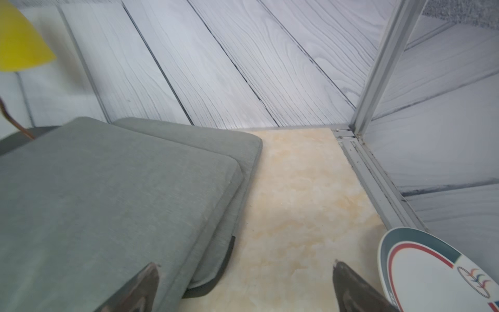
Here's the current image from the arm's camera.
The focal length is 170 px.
### How do I reposition the tool tip sideways and up or down so it's aimed at the plate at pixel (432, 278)?
right: 22.8 cm, down: 12.7 cm

### Would the hand remain short of the plate following a 11 cm forward move along its axis? Write 1 for yes and 0 for no.
0

